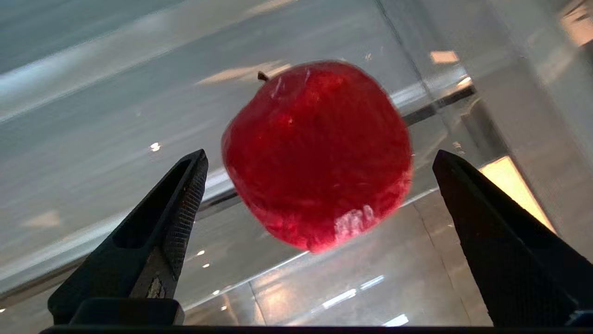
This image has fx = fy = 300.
[request] Determine whether the spot at (518, 281) is positioned farther from the camera than the spot at (72, 144). (Y/N)
[reply] N
[request] Which one is closer to the lens, the spot at (344, 54) or the spot at (535, 266), in this image?
[reply] The spot at (535, 266)
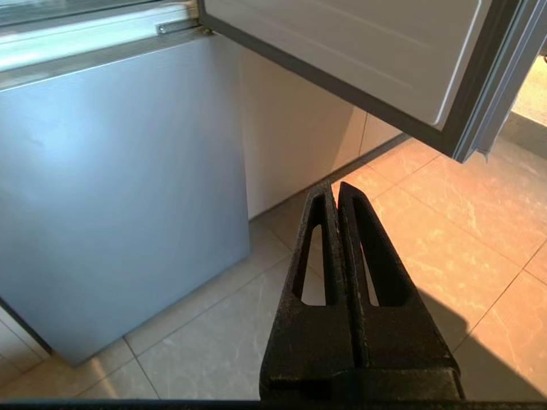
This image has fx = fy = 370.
[request] Determine whether the spot at (521, 177) is positioned farther from the camera than the spot at (468, 359). (Y/N)
[reply] Y
[request] Which one is closer to the lens, the spot at (93, 177) or the spot at (182, 193), in this image?
[reply] The spot at (93, 177)
